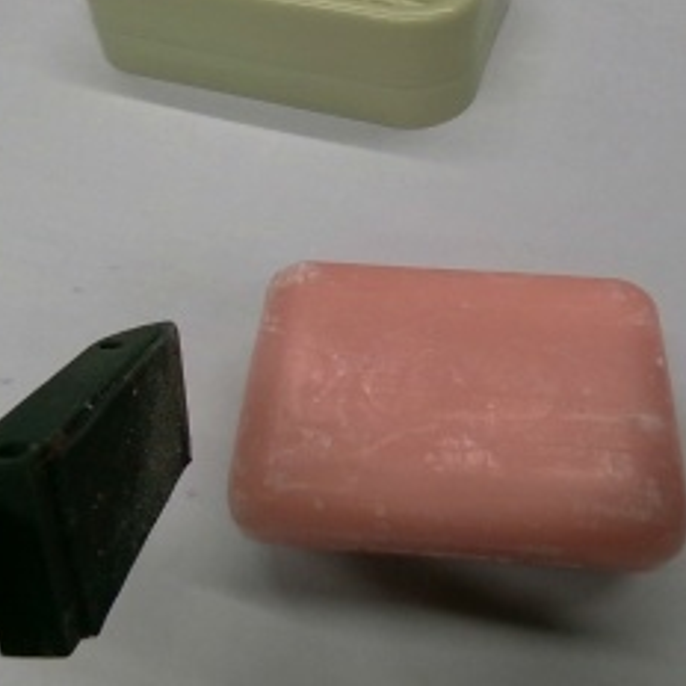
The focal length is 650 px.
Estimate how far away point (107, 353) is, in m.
0.084
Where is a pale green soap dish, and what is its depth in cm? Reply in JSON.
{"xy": [353, 45], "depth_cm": 16.9}
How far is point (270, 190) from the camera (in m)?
0.174
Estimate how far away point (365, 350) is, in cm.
11.4
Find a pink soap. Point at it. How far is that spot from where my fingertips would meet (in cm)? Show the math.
Where the fingertips would meet: pixel (443, 368), depth ≈ 11.2 cm
Pink soap: pixel (456, 430), depth ≈ 10.6 cm
Forward = object depth − fingertip depth = 10.6 − 11.2 = -0.6 cm
Right of the fingertips ≈ 0.2 cm
Down from the fingertips ≈ 1.0 cm
Total distance = √(forward² + right² + down²) = √((-0.6)² + 0.2² + 1.0²) = 1.2 cm
